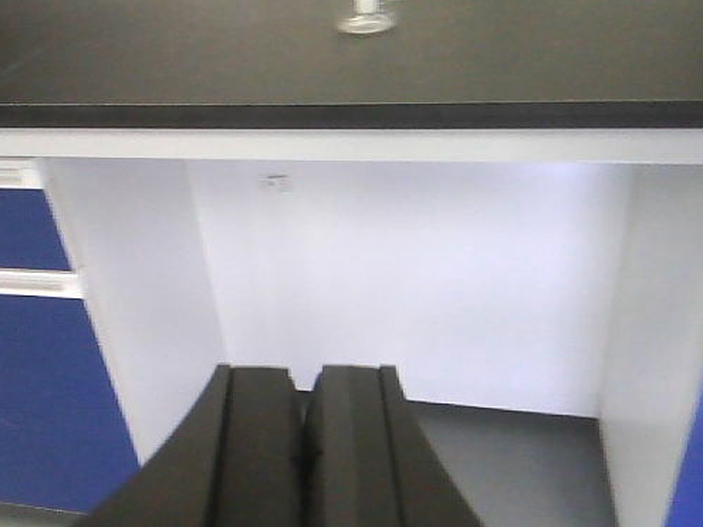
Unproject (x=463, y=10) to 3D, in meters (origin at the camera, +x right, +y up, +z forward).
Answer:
(0.125, 0.283, 0.786)

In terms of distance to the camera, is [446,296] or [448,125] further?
[446,296]

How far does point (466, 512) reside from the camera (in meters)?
0.082

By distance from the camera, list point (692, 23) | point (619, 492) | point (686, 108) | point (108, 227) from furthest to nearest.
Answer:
1. point (619, 492)
2. point (108, 227)
3. point (692, 23)
4. point (686, 108)

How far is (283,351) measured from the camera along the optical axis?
129.3cm

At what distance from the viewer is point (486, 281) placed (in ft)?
3.758

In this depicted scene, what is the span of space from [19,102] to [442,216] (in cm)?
63.6

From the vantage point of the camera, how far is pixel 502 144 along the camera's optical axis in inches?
24.29

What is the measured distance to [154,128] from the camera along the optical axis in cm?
65.5

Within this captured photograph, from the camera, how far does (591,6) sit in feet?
2.509

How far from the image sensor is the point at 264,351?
51.05 inches

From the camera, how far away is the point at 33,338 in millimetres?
871

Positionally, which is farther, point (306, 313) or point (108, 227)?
point (306, 313)

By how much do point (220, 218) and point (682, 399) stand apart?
72.3 cm

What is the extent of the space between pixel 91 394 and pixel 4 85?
1.342 feet

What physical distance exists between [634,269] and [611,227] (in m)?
0.093

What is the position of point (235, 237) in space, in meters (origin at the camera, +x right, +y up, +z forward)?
(-0.198, 0.043, 1.179)

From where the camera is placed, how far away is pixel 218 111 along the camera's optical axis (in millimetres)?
632

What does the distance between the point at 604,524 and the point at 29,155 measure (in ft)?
3.157

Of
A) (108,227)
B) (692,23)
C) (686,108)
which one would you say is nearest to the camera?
(686,108)

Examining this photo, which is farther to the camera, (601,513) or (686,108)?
(601,513)

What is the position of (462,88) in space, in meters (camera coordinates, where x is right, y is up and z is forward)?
(0.097, 0.154, 0.619)

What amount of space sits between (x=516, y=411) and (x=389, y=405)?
4.174 ft
